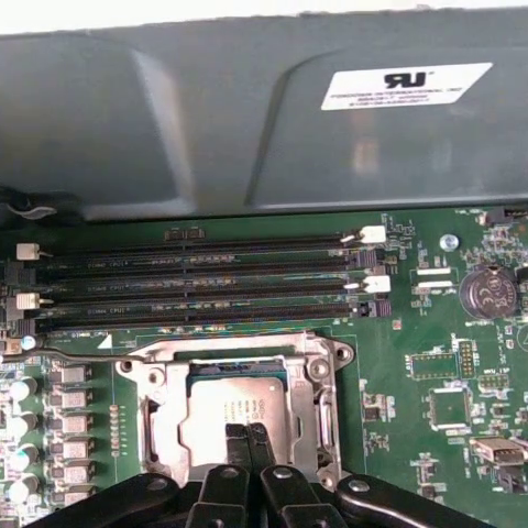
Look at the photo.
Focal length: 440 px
Input: Estimate depth: the cpu cover at 158,416. I need it in centimeters. Round it. Write numbers in words.
Output: eighteen centimetres
